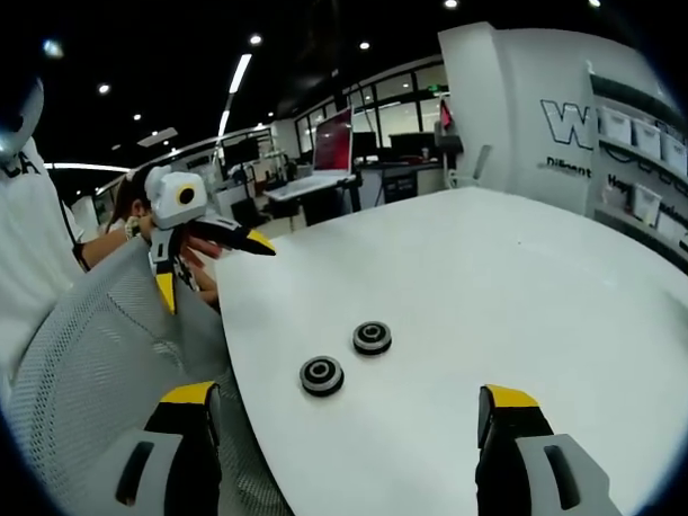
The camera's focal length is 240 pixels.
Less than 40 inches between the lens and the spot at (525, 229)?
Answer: Yep.
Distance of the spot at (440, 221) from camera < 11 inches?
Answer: Nope.
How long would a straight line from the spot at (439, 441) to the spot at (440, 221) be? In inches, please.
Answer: ~20.2 inches
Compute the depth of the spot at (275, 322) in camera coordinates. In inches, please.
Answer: Close to 12.4 inches.
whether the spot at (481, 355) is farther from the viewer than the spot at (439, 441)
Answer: Yep.
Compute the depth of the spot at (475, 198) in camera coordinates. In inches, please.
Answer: The spot at (475, 198) sits about 28.0 inches away.
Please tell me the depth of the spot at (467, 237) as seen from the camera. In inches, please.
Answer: Roughly 18.1 inches.
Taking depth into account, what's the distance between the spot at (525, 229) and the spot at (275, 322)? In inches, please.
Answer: Best guess: 22.9 inches.
